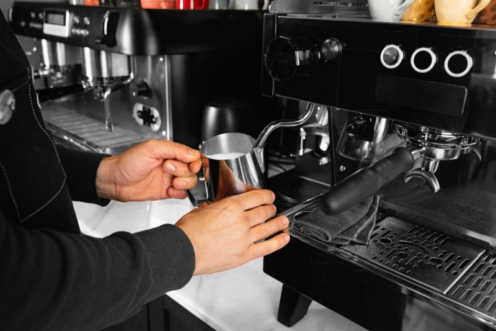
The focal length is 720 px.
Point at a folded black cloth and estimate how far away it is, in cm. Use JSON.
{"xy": [340, 223], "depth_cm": 95.2}
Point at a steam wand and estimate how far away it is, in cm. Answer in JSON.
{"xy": [277, 125], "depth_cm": 96.5}
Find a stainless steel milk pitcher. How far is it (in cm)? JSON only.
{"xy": [237, 161], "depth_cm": 85.8}
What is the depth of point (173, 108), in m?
1.290
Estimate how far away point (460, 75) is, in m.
0.801
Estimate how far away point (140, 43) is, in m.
1.203
